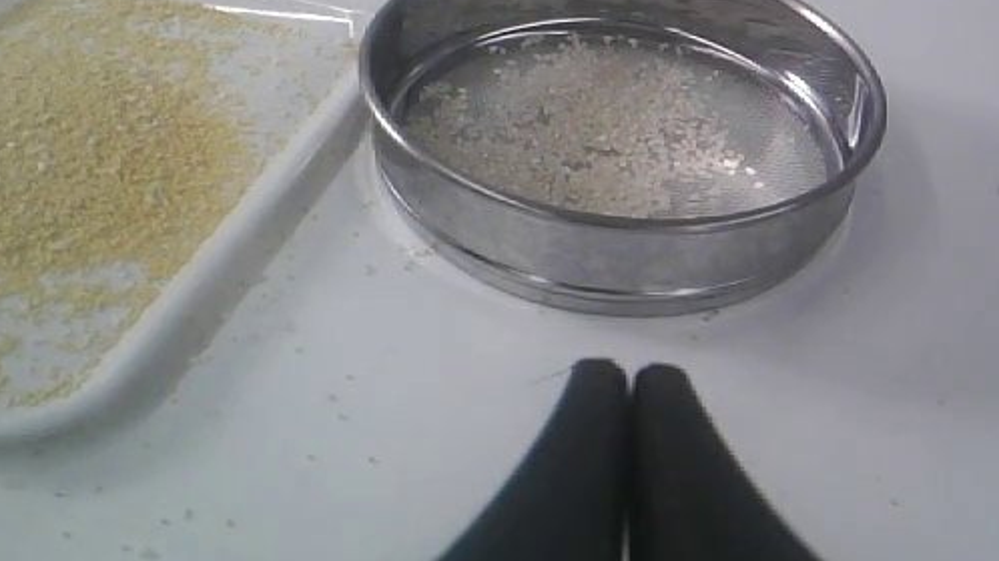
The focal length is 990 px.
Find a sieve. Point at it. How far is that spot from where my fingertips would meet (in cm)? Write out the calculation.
Where the fingertips would meet: at (624, 432), depth ≈ 12.0 cm
Sieve: at (620, 133), depth ≈ 42.9 cm
Ahead = object depth − fingertip depth = 42.9 − 12.0 = 30.9 cm
Right of the fingertips ≈ -0.3 cm
Down from the fingertips ≈ -4.8 cm
Distance = √(ahead² + right² + down²) = √(30.9² + (-0.3)² + (-4.8)²) = 31.3 cm
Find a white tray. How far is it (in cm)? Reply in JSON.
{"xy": [295, 75], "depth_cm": 44.4}
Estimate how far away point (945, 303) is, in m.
0.362
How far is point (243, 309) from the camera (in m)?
0.328
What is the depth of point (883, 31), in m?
0.536
